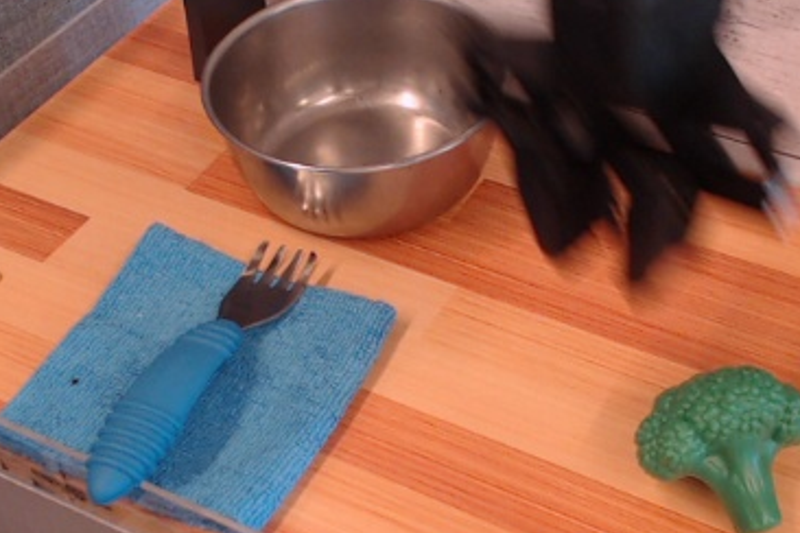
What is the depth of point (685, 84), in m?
0.35
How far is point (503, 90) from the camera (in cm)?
39.1
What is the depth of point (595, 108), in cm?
34.9
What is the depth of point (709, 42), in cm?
35.7
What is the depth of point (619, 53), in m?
0.33
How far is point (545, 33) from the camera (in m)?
0.38
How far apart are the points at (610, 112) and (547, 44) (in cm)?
3.8
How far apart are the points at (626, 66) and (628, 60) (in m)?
0.002
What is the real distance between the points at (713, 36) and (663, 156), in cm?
3.5
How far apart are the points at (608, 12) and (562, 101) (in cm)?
3.6
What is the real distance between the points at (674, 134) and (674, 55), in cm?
2.1
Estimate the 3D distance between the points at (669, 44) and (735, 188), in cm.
4.1
